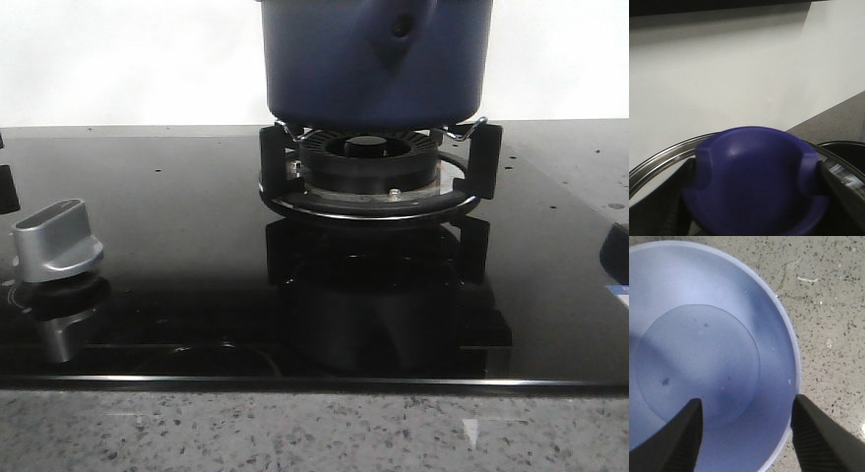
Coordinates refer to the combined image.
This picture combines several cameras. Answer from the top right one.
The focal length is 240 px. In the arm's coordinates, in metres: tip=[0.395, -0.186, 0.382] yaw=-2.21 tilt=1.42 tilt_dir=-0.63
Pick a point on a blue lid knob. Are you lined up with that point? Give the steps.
Blue lid knob: at (754, 179)
Spot straight below the gripper: (753, 177)
Gap right in the picture ≈ 0.000 m
Gap up in the picture ≈ -0.006 m
Picture right, in the arm's axes = (cos(yaw), sin(yaw)) = (cos(-2.21), sin(-2.21)) = (-0.597, -0.803)
Picture up, in the arm's axes = (-sin(yaw), cos(yaw)) = (0.803, -0.597)
Move = gap right * picture right + gap up * picture up = 0.000 * (-0.597, -0.803) + (-0.006) * (0.803, -0.597) = (-0.005, 0.004) m
Target = tip + move = (0.395, -0.186) + (-0.005, 0.004) = (0.390, -0.182) m
Length of the move = sqrt((-0.005)^2 + 0.004^2) = 0.006 m
Lined up (within 0.02 m)? 0.006 < 0.02, so yes
